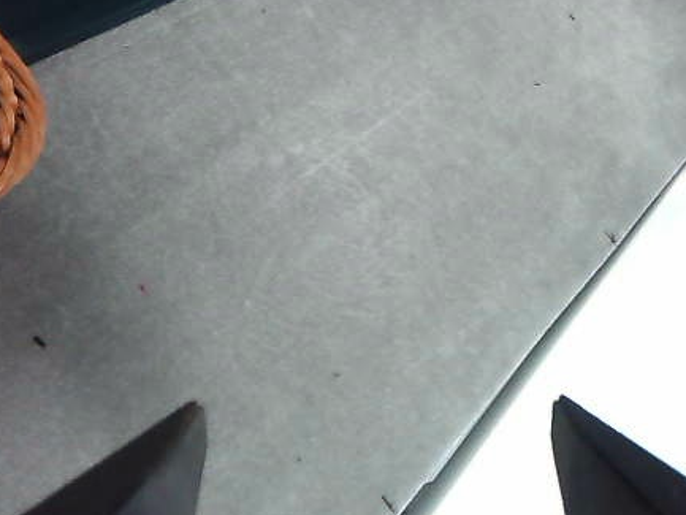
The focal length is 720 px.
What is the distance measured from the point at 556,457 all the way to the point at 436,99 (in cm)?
31.5

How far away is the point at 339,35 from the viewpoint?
0.39m

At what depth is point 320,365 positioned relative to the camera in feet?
1.06

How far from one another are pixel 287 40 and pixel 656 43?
11.75 inches

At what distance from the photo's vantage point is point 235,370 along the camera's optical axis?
0.31 meters

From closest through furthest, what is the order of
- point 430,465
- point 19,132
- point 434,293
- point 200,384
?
point 19,132 → point 200,384 → point 430,465 → point 434,293

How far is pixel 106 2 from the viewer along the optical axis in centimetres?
33.4

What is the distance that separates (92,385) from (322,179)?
0.14 meters

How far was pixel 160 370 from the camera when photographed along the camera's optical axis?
294 mm

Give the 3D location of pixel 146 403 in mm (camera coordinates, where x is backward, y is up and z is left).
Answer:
(-288, -57, 77)

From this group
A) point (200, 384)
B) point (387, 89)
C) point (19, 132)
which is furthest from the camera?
point (387, 89)

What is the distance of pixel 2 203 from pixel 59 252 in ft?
0.09

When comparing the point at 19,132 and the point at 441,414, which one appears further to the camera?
the point at 441,414

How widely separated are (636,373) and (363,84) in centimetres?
22.2

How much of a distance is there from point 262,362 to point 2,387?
0.323 ft

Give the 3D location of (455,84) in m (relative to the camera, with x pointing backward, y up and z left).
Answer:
(-0.416, 0.101, -0.066)

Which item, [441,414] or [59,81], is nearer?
[59,81]

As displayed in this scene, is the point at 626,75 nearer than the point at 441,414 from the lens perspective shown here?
No

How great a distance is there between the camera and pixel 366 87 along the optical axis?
387 mm

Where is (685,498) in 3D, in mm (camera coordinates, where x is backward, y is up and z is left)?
(-85, -29, -41)

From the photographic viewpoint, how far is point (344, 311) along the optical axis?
33.8 cm

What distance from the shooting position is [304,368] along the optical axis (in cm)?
32.0

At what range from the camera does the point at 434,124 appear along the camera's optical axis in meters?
0.40
